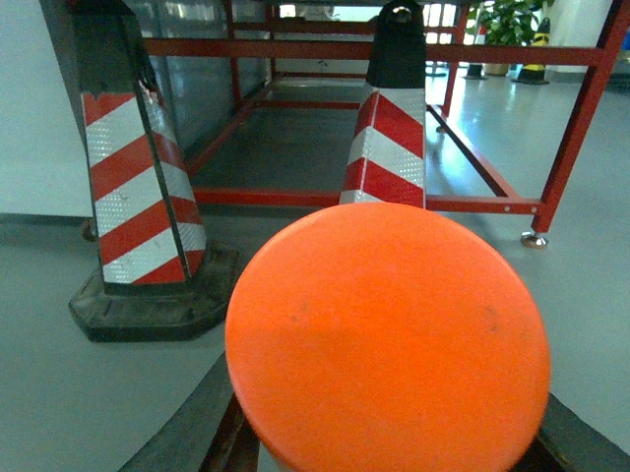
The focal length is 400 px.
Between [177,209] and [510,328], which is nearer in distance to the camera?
[510,328]

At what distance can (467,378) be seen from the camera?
0.202 feet

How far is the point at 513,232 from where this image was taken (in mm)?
1329

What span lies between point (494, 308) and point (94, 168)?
33.49 inches

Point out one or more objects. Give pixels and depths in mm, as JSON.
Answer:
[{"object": "capacitor", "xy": [386, 339], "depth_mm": 61}]

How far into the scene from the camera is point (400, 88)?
2.477 feet

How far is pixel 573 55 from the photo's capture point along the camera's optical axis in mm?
949

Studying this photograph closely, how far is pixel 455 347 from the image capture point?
6.2cm

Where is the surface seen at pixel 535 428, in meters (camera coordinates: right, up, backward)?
(0.034, -0.030, -0.063)

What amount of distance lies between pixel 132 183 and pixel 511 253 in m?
1.061

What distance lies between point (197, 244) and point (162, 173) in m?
0.211

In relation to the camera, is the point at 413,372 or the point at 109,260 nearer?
the point at 413,372

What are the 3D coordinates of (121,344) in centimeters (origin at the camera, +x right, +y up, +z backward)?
(-43.6, -22.1, -85.8)

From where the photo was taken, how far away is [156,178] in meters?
0.784

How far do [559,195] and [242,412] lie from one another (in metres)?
1.321

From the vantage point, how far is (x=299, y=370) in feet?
0.202

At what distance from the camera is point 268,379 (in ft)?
0.205

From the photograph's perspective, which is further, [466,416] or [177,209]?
[177,209]
